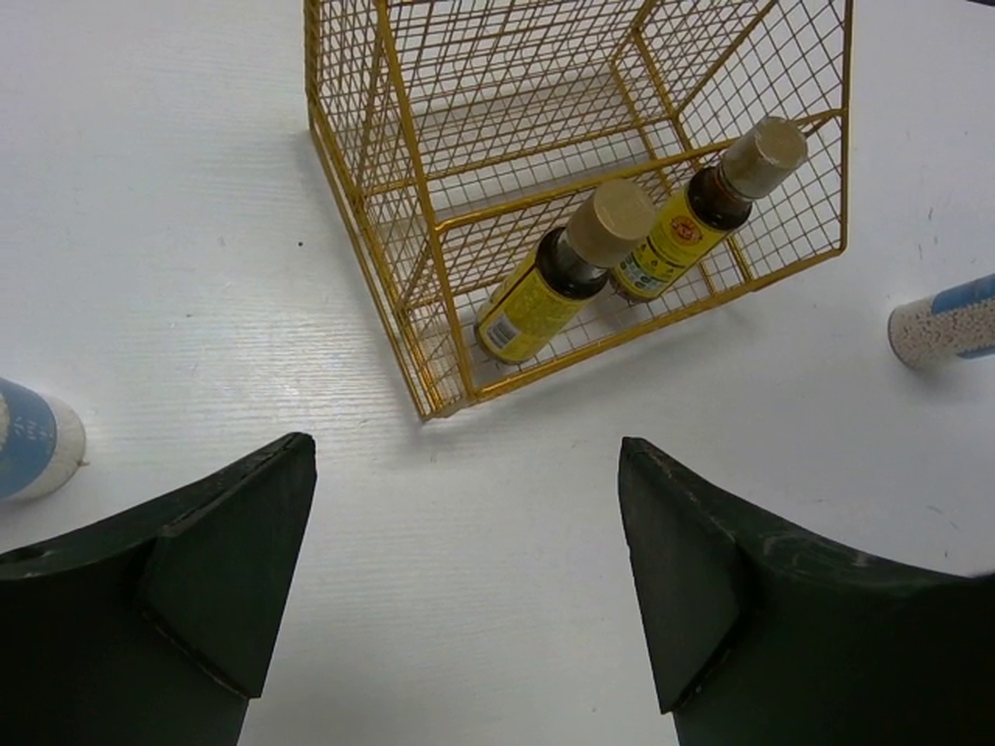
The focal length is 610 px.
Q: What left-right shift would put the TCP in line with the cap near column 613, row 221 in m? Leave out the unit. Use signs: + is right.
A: 0.054
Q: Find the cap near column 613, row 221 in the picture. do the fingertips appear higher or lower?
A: lower
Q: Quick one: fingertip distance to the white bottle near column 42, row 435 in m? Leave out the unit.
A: 0.252
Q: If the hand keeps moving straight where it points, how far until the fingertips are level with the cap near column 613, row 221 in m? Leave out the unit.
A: 0.117
